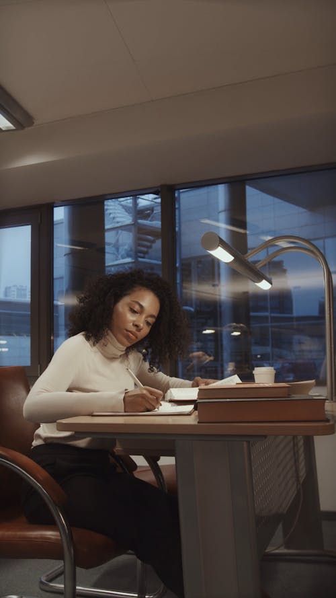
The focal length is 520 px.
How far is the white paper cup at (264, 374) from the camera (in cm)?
189.5
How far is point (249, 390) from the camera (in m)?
1.111
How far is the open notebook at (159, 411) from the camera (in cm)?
136.3
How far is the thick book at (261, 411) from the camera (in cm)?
107.2
